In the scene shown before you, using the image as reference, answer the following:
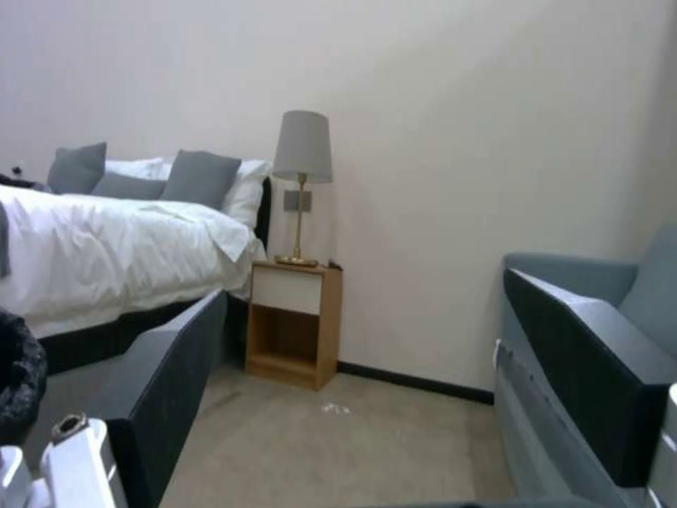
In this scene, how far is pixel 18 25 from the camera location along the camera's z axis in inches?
106.82

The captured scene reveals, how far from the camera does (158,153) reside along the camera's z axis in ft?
7.748

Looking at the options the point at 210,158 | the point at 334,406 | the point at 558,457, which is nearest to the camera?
the point at 558,457

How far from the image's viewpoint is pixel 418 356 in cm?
185.7

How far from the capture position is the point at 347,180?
1989 mm

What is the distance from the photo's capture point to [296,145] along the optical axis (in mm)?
1723

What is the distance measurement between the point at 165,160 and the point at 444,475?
2.019 metres

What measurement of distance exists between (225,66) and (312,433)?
70.11 inches

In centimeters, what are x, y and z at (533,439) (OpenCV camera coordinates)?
(44.7, 31.9, 79.4)

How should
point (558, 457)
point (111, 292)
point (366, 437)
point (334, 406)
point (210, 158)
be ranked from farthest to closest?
point (210, 158) > point (334, 406) > point (366, 437) > point (111, 292) > point (558, 457)

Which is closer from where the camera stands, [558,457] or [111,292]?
[558,457]

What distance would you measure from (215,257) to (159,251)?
29.4 cm

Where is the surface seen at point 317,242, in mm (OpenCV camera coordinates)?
(-119, -51, 2035)

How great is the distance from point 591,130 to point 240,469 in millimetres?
1859

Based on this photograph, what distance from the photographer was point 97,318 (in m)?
1.024

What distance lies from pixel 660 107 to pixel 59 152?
3226 mm

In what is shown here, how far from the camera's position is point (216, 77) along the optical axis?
2.228m

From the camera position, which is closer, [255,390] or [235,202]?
[255,390]

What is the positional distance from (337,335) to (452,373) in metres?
0.620

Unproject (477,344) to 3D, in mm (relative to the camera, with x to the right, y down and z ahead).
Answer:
(711, 345, 1775)

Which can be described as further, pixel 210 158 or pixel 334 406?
pixel 210 158

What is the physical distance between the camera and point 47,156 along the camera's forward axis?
2668 millimetres

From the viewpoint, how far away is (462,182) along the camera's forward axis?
1.809 meters
